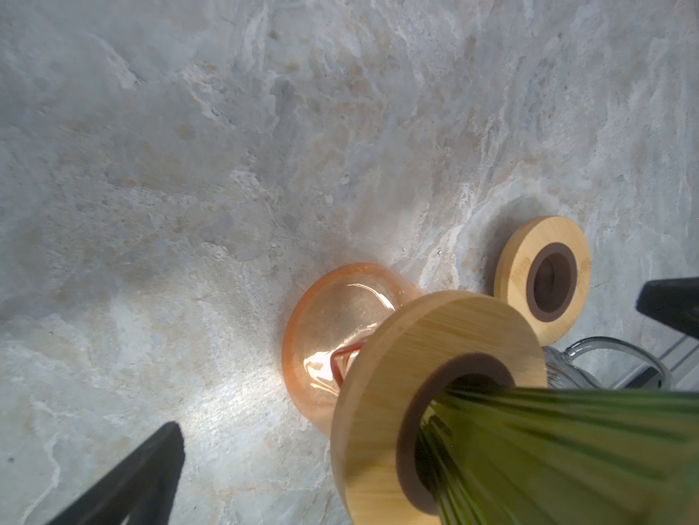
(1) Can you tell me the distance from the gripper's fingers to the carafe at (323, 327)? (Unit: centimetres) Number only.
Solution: 10.3
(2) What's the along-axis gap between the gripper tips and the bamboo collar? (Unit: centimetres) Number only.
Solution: 1.6
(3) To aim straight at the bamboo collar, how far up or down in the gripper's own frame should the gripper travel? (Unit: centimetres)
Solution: 2.2 up
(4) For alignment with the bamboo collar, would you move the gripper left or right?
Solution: right
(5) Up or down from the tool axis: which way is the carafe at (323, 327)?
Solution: down
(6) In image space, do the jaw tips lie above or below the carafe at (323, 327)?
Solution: below
